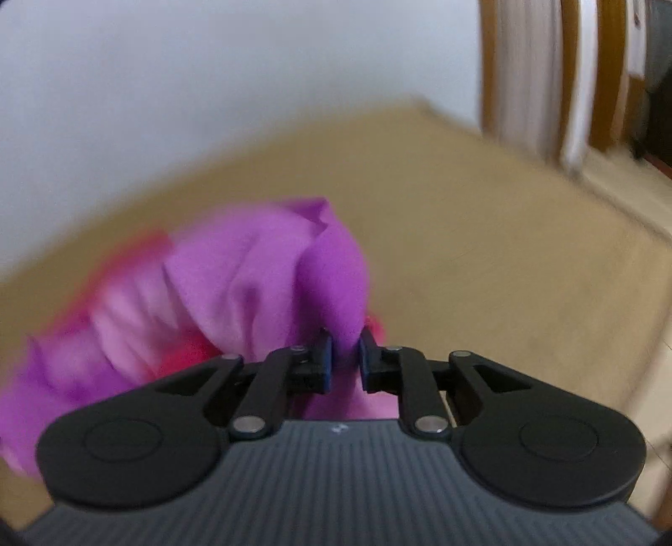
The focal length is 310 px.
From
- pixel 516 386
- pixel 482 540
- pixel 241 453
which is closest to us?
pixel 482 540

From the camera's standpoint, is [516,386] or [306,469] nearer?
[306,469]

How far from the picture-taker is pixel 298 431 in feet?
0.200

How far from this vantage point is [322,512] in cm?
4.1

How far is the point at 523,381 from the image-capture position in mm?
74

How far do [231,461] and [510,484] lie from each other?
5.2cm

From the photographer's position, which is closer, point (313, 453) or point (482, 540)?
point (482, 540)

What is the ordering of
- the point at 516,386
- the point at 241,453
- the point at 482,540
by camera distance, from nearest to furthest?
the point at 482,540 < the point at 241,453 < the point at 516,386

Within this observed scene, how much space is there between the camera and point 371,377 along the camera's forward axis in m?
0.100

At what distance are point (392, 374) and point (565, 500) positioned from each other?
69 mm

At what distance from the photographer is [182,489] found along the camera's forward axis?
0.041 metres

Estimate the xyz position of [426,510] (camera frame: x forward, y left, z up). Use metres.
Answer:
(0.040, -0.013, -0.035)

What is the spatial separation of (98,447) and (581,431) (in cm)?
10.6

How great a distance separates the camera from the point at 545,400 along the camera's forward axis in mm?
63

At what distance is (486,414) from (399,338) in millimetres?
266

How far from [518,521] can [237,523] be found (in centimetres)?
4.5

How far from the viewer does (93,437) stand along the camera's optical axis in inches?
1.85

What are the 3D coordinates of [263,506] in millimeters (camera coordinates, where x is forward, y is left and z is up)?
(41, 13, -35)

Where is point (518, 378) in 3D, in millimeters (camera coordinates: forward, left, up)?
(77, -50, -25)

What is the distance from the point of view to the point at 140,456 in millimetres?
46

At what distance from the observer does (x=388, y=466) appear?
50 mm

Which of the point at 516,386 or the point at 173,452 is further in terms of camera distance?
the point at 516,386
